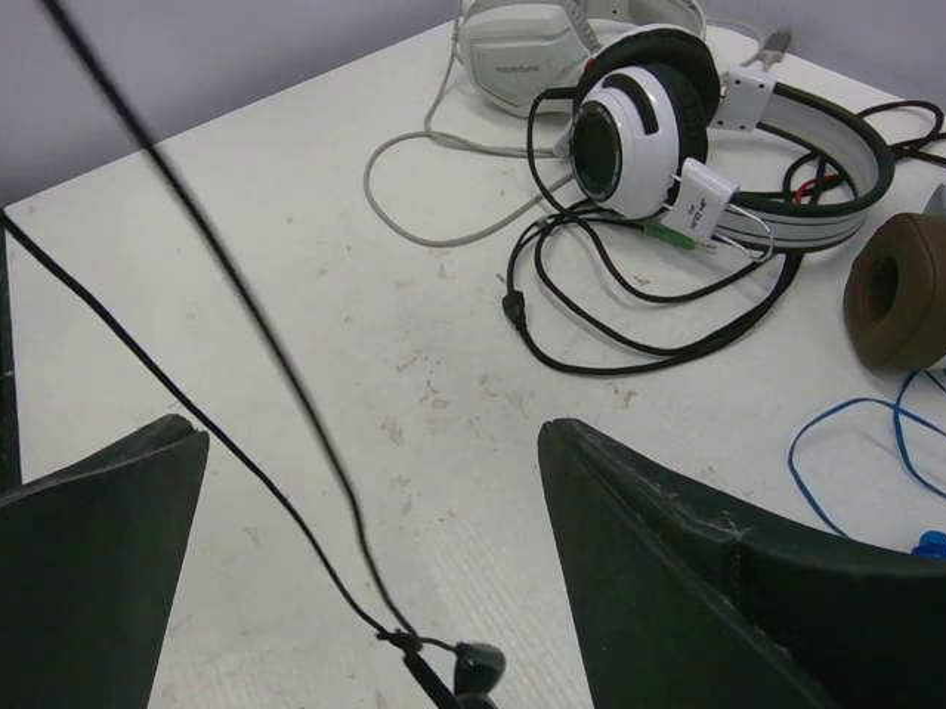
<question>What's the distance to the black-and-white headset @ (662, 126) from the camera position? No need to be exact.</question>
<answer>385 mm</answer>
